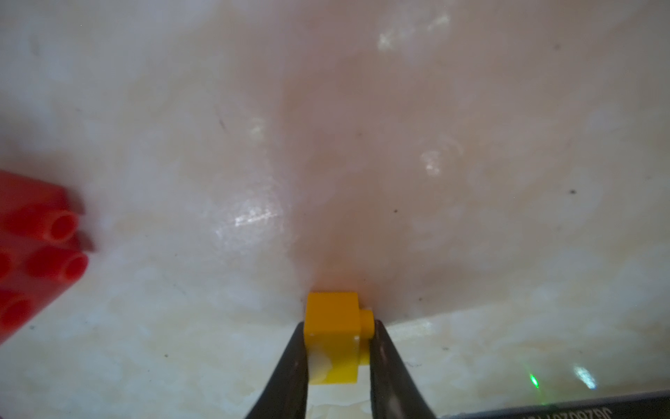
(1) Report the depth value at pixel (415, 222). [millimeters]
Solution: 76 mm
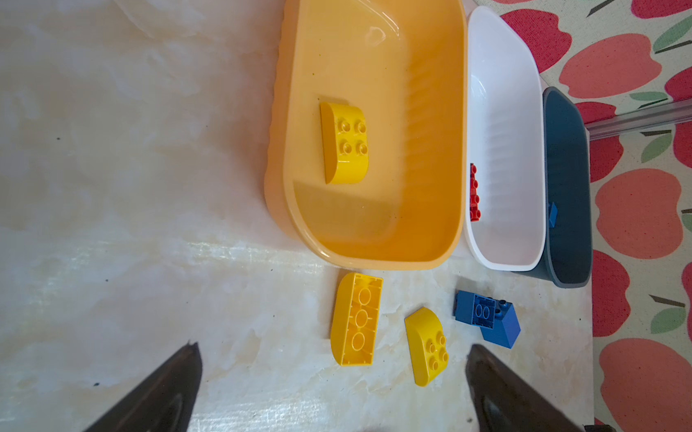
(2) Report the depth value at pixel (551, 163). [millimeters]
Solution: 467 mm
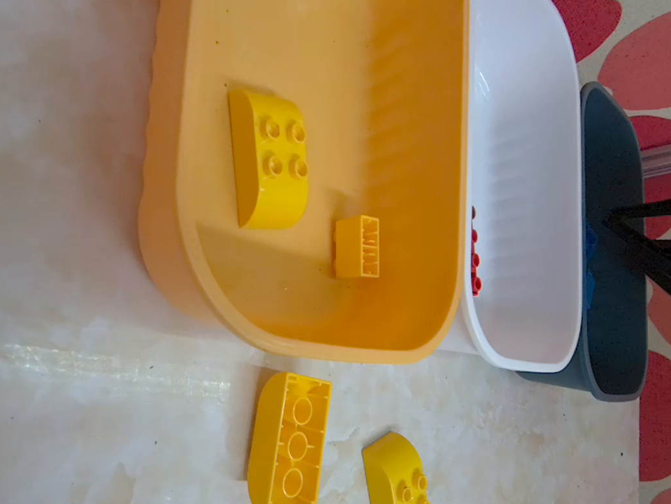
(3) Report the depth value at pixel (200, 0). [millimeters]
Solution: 140 mm
